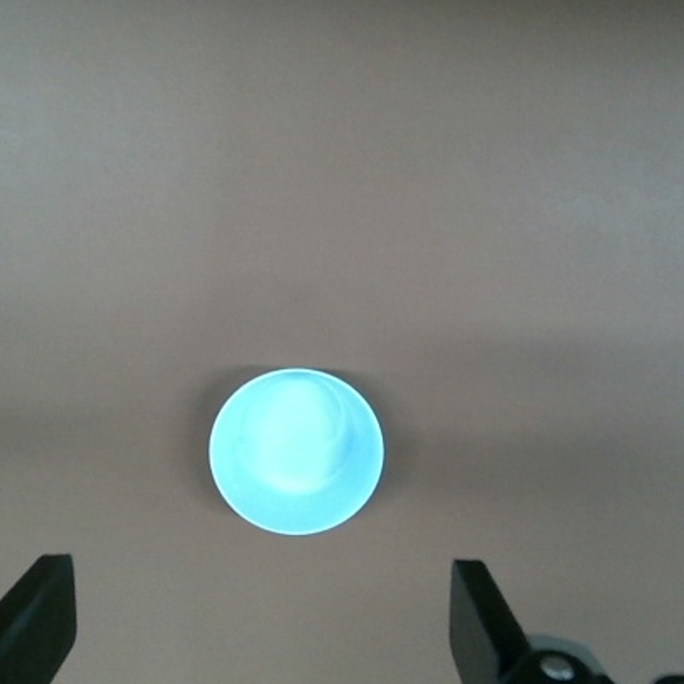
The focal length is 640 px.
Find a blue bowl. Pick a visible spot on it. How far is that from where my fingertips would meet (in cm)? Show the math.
Where the fingertips would meet: pixel (268, 573), depth: about 16.4 cm
Blue bowl: pixel (298, 449), depth: about 48.3 cm
Forward = object depth - fingertip depth = 48.3 - 16.4 = 31.9 cm
Right of the fingertips: about 0.2 cm
Down from the fingertips: about 2.2 cm
Distance = sqrt(forward^2 + right^2 + down^2) = sqrt(31.9^2 + 0.2^2 + 2.2^2) = 32.0 cm
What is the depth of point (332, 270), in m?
0.47
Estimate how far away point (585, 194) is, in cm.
45.9
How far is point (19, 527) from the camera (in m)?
0.49
